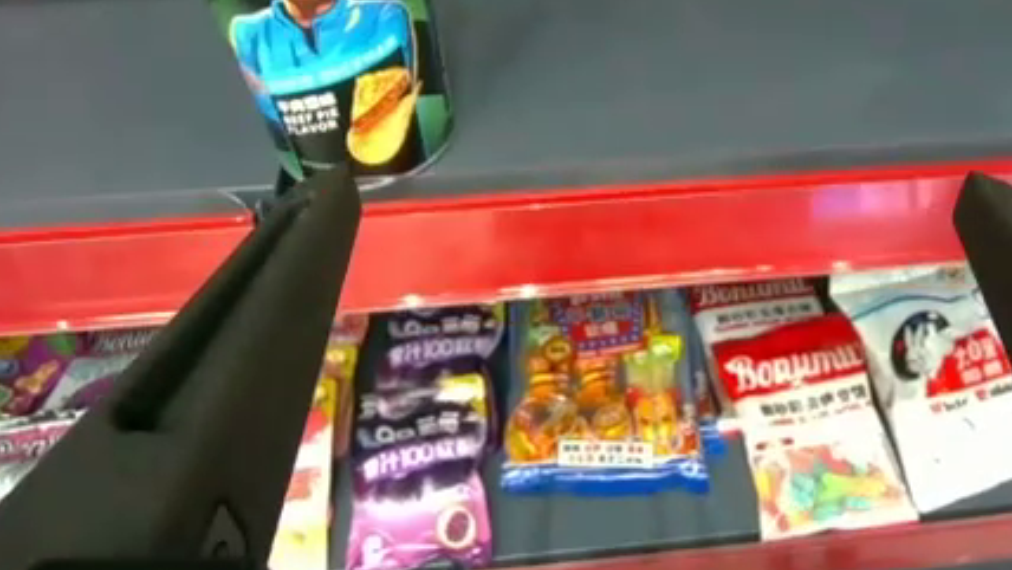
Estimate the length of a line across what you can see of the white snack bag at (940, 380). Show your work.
Actual span ~ 17.6 cm
Opposite edges: (902, 284), (985, 490)
Span in the image = sqrt((985 - 902)**2 + (490 - 284)**2) = 222 px
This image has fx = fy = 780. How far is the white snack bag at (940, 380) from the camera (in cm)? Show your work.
Depth = focal length * actual span / span in the image = 780 * 17.6 / 222 = 61.8 cm
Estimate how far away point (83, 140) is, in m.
0.30
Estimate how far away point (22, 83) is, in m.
0.32
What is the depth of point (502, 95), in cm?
30.9
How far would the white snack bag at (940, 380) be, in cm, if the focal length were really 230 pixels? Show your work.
Depth = focal length * actual span / span in the image = 230 * 17.6 / 222 = 18.2 cm
